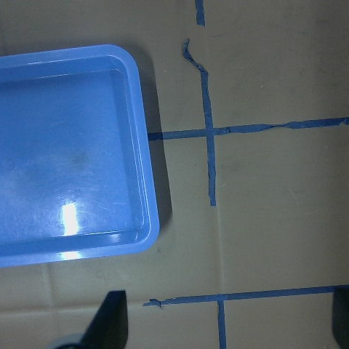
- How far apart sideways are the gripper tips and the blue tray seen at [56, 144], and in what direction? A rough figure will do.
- left: 8 inches
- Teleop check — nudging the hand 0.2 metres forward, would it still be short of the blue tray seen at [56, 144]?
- yes
